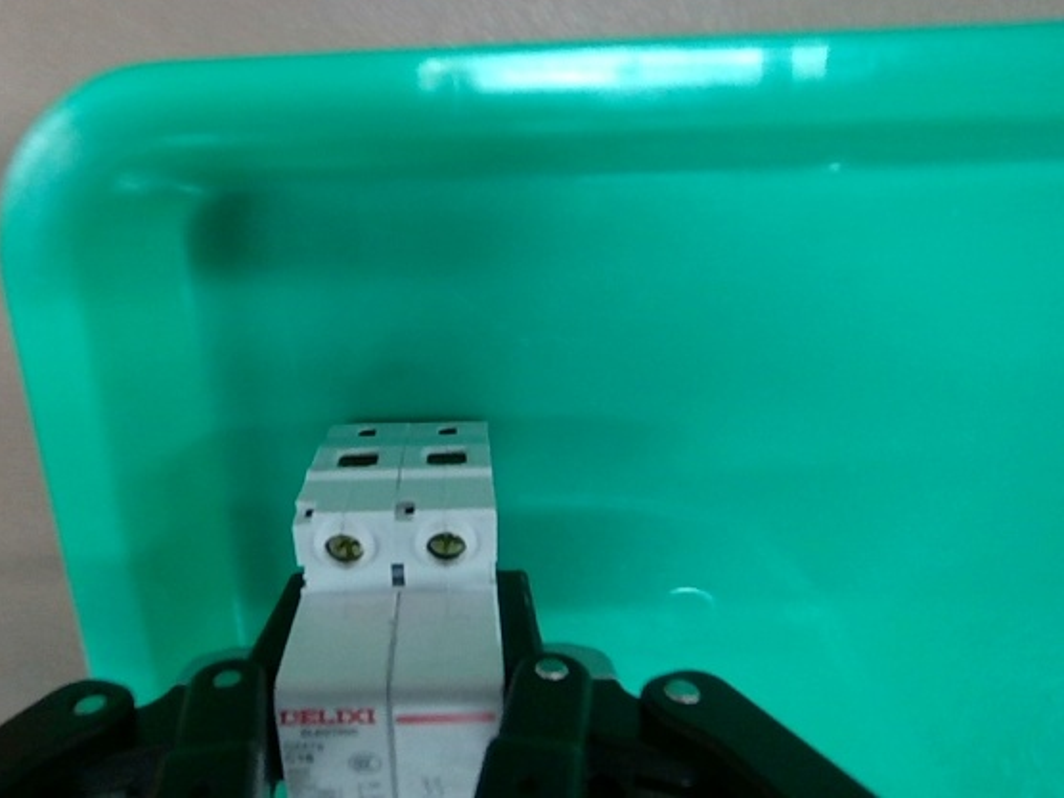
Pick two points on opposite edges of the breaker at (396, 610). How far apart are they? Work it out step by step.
Physical size: about 3.6 cm
Edge pixels: (297, 610), (498, 610)
Size in pixels = 498 - 297 = 201 px
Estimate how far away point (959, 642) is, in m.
0.185
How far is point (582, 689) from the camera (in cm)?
11.2
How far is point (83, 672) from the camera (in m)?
0.202
